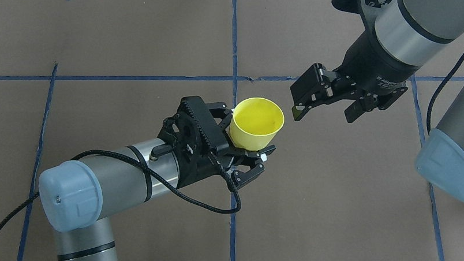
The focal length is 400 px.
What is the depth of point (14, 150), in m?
0.830
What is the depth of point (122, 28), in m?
0.939
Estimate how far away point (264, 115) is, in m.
0.646
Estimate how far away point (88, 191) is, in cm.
44.6
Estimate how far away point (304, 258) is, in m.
0.765
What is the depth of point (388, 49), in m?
0.433
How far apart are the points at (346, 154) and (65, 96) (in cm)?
61.6
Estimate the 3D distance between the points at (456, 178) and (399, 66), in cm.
13.2
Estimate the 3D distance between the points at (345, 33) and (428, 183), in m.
0.381
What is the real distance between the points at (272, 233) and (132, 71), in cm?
46.3
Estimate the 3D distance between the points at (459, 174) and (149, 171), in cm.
33.7
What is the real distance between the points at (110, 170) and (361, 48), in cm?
32.1
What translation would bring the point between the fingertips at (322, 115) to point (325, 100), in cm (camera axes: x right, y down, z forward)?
-1.2, -1.6, -7.5
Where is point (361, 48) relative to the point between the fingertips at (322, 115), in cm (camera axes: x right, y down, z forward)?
1.8, -7.2, -13.3
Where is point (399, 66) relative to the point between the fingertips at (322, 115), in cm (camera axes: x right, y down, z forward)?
5.3, -4.9, -15.4
